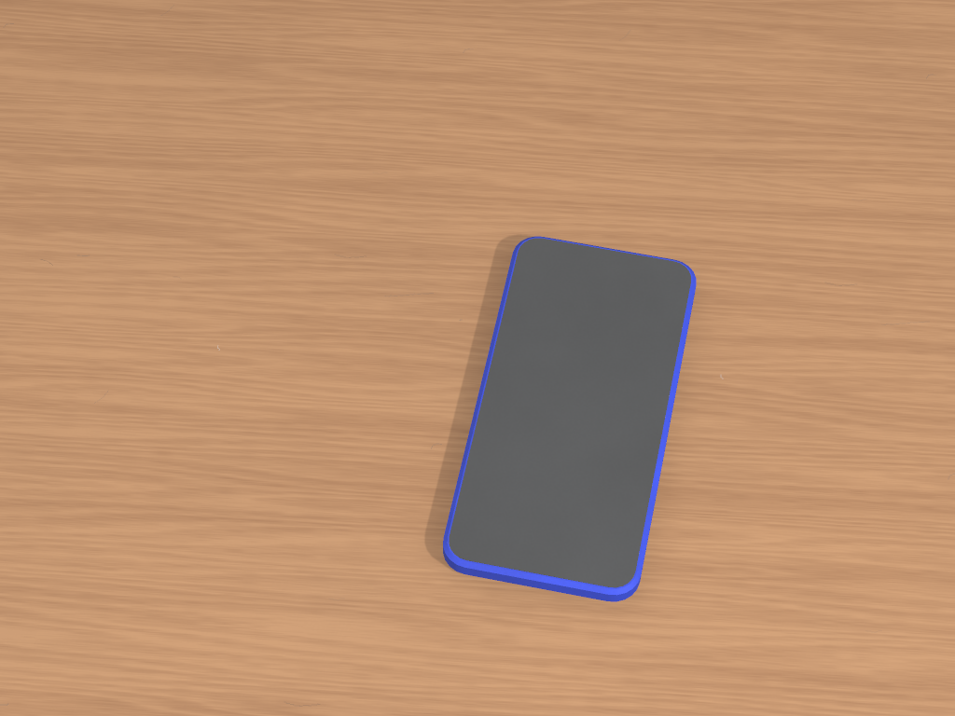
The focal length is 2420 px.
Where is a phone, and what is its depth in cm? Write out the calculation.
Location: (572, 419)
Endpoints: (477, 399), (667, 435)
Span in the image = sqrt((667 - 477)**2 + (435 - 399)**2) = 193 px
Real span ~ 6.9 cm
Distance from the camera = focal length * real span / span in the image = 2420 * 6.9 / 193 = 86.5 cm
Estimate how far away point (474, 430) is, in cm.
85.6
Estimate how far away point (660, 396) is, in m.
0.865
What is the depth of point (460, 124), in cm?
94.2
